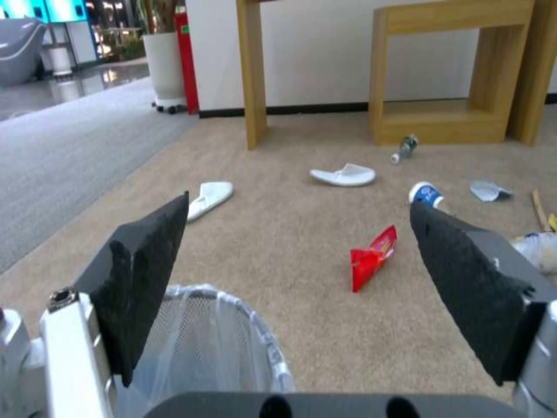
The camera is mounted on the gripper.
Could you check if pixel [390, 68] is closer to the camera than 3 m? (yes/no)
yes
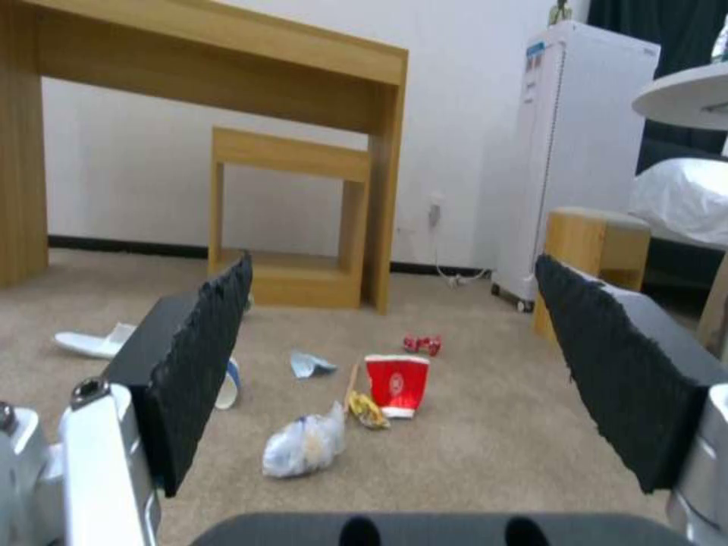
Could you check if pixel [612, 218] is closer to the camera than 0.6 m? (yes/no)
no
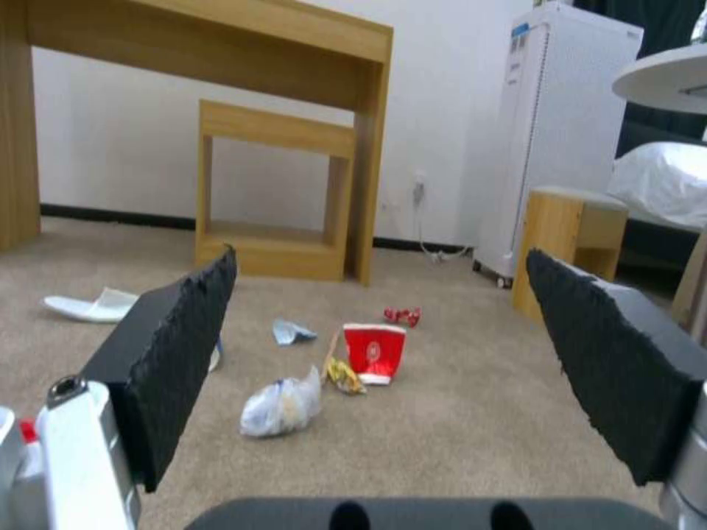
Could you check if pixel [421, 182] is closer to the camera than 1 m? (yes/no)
no
